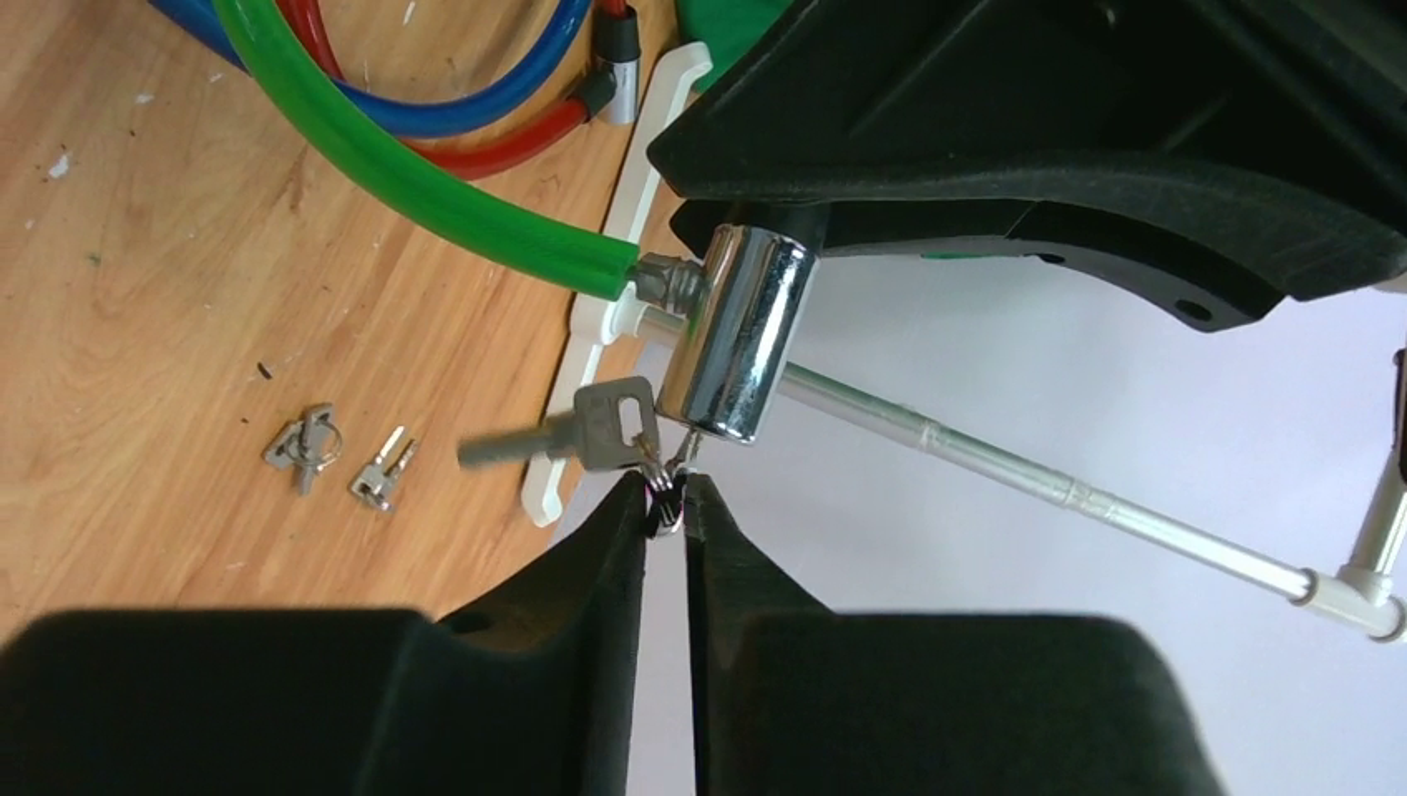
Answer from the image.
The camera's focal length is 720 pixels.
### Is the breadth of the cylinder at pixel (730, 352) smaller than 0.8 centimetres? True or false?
False.

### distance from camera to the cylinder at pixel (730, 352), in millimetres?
Its depth is about 132 millimetres.

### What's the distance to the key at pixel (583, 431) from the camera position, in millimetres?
I'd say 138 millimetres.

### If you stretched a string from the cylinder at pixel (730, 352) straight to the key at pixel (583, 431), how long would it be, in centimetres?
I'd say 3.2 centimetres.

